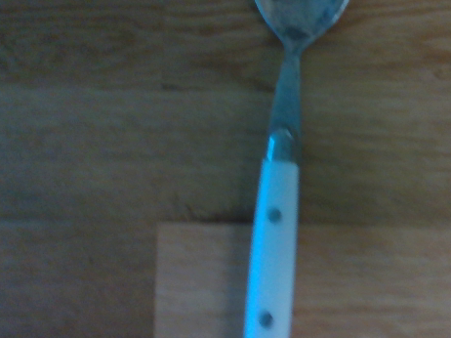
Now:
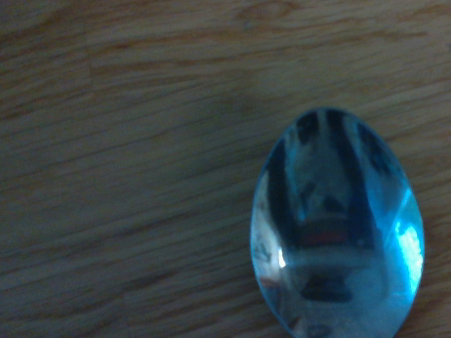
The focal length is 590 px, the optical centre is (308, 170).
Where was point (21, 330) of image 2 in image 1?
out of view
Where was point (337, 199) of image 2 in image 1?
out of view
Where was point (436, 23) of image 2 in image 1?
out of view
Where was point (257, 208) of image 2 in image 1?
out of view
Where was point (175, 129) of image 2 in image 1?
out of view
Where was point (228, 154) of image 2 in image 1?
out of view
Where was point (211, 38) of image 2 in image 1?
out of view
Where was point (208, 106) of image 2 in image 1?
out of view
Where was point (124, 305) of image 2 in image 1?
out of view
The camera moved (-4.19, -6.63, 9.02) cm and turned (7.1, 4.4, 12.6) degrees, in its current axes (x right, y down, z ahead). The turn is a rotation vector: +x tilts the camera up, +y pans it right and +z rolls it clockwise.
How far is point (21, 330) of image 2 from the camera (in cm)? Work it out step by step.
Match in image 1: out of view, so can't triangulate
Depth ≈ 15.4 cm
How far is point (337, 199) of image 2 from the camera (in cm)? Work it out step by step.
Match in image 1: out of view, so can't triangulate
Depth ≈ 13.7 cm
